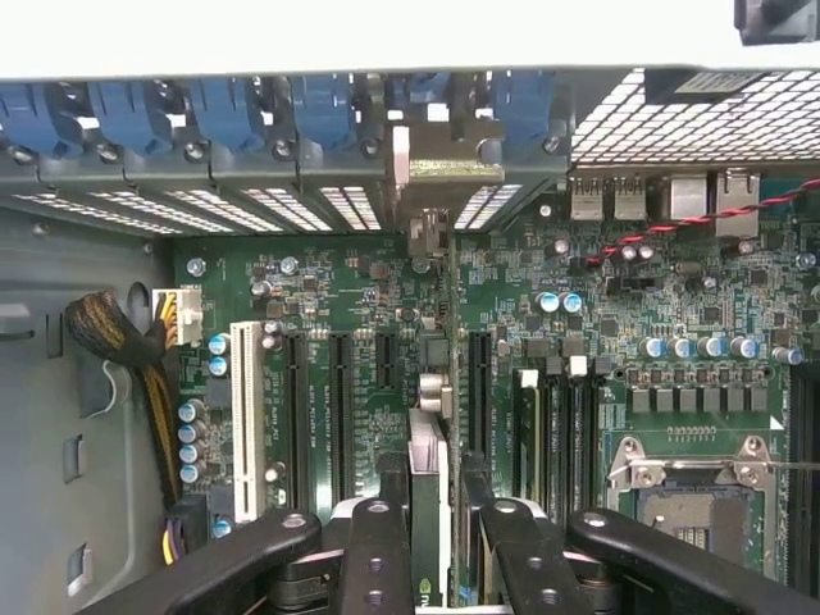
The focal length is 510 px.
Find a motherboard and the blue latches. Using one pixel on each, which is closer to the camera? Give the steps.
Motherboard: at (616, 308), depth ≈ 22.3 cm
Blue latches: at (320, 110), depth ≈ 10.1 cm
Comparison: 10.1 < 22.3
Closer: blue latches
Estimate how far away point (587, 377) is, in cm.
21.2
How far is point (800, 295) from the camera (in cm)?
22.2
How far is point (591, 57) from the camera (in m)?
0.07
